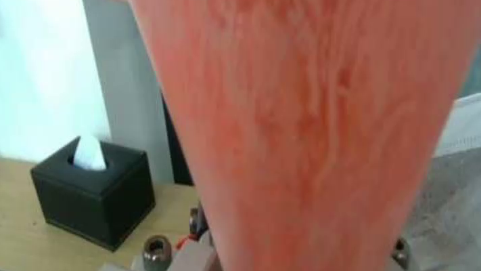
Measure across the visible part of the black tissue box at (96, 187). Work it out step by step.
Real span ≈ 22.6 cm
Opposite edges: (39, 163), (150, 210)
Apparent span = √((150 − 39)² + (210 − 163)²) = 121 px
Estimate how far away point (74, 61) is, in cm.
72.0
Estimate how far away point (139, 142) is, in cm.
84.5
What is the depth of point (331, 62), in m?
0.046
